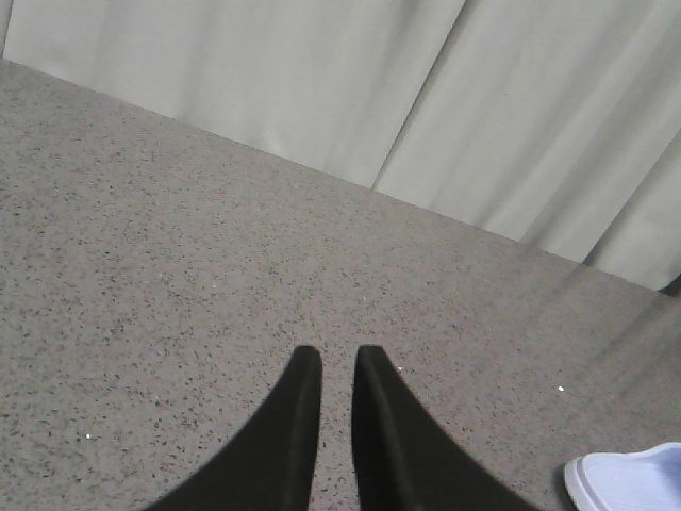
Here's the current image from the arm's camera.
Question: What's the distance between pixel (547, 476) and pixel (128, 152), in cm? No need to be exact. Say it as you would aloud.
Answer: Forty-six centimetres.

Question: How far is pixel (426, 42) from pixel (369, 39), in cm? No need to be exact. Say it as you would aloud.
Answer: Six centimetres.

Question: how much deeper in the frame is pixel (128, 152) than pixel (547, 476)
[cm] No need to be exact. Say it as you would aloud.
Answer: Nine centimetres.

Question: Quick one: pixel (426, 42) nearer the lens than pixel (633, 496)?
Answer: No.

